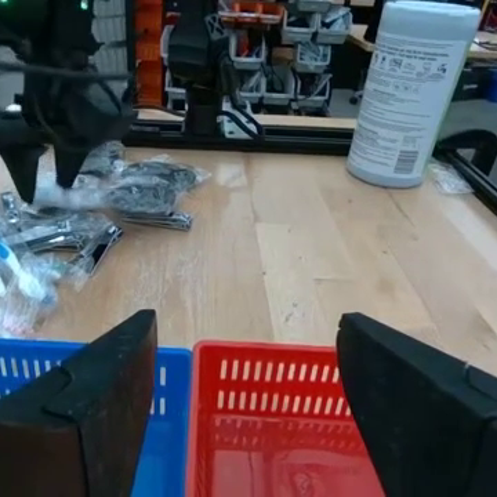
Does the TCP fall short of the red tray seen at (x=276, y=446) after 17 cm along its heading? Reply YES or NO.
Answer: NO
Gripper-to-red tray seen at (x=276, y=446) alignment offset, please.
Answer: 3.6 cm right / 15.6 cm down
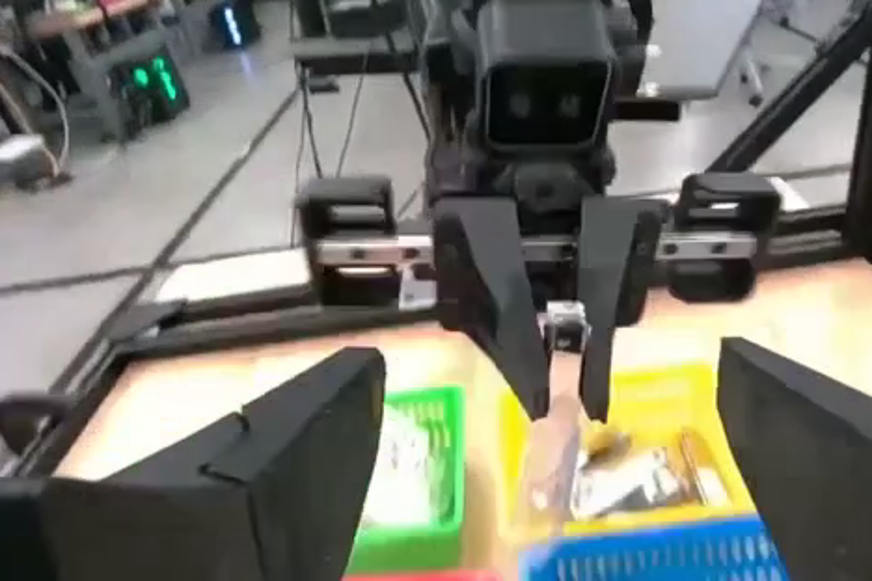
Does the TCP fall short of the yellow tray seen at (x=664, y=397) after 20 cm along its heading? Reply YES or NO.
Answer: YES
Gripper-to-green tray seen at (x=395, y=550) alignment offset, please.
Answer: 6.4 cm left / 21.0 cm down
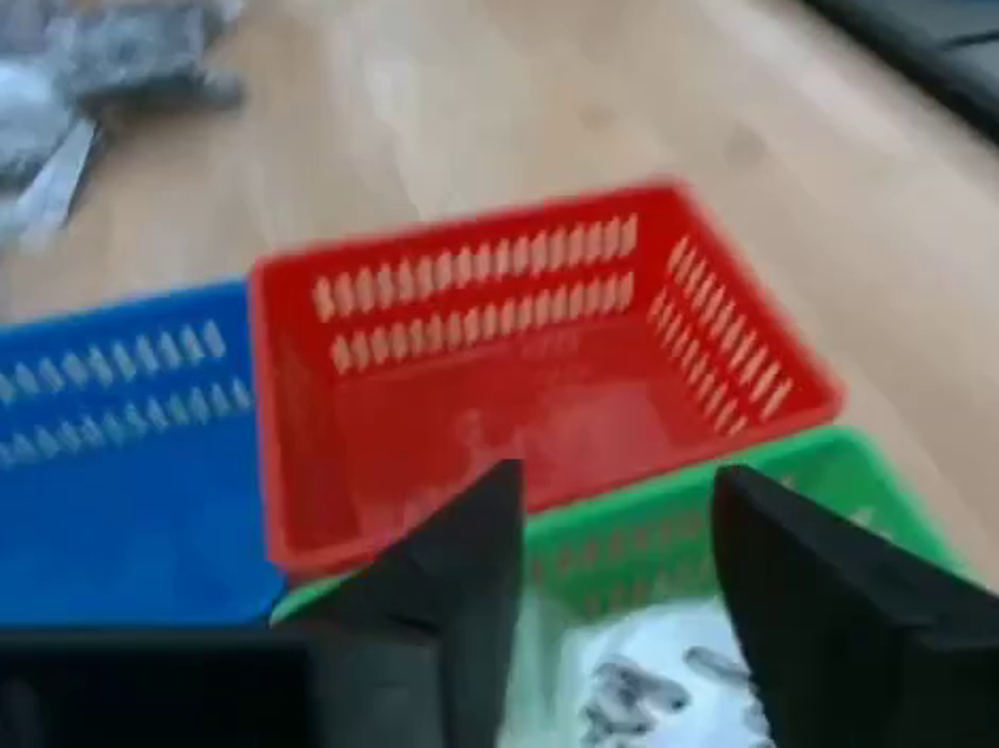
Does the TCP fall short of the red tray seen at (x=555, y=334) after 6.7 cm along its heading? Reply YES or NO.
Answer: YES
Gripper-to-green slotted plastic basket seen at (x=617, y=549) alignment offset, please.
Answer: 0.7 cm right / 5.0 cm down
